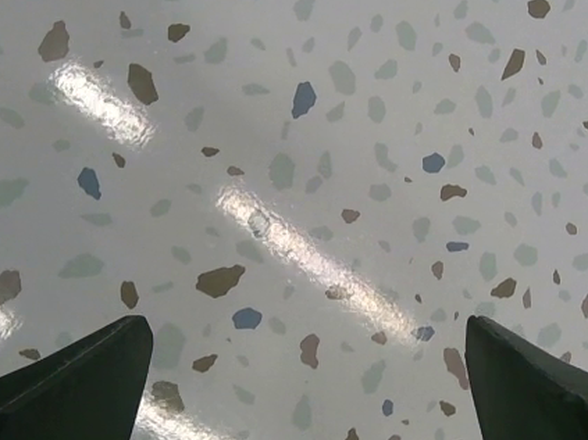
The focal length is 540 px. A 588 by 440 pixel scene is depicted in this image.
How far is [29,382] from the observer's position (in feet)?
0.32

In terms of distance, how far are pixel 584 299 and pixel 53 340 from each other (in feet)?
1.08

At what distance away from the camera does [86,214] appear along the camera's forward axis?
0.27 metres

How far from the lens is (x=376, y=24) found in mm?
317

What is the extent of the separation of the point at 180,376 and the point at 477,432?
7.49 inches

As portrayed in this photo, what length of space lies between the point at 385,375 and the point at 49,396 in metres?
0.25

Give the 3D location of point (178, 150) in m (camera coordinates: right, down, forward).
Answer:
(-0.058, -0.035, 0.283)

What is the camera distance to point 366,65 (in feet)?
1.03

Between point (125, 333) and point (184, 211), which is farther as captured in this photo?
point (184, 211)

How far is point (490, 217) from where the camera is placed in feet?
1.11

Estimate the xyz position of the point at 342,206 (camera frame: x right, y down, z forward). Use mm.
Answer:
(28, -8, 309)

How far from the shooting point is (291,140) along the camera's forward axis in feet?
0.99

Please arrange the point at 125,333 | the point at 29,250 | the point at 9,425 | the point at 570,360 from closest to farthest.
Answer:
the point at 9,425 < the point at 125,333 < the point at 29,250 < the point at 570,360

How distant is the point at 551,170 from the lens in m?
0.35

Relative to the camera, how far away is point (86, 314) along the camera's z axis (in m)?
0.27

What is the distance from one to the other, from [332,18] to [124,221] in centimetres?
16.0

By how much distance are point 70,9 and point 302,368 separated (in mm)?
217

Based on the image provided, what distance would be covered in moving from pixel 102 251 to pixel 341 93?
0.505 feet

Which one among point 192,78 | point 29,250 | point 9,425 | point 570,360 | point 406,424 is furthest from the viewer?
point 570,360

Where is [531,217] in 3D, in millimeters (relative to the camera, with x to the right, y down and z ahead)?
(157, -2, 347)

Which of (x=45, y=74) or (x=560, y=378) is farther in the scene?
(x=45, y=74)

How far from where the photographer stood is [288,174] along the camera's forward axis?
0.30 m

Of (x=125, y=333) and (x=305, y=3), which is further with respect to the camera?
(x=305, y=3)
